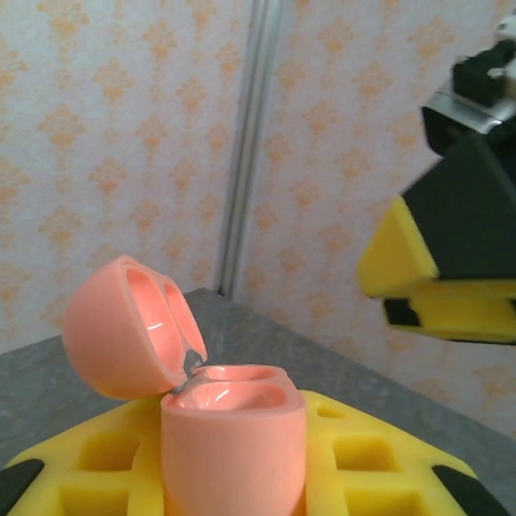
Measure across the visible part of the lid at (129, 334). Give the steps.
Actual span: about 2.1 cm
Edges: (98, 271), (159, 393)
Span in pixels = sqrt((159 - 98)^2 + (393 - 271)^2) = 136 px
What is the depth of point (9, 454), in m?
0.397
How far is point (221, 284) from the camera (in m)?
0.847
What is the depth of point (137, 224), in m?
0.648
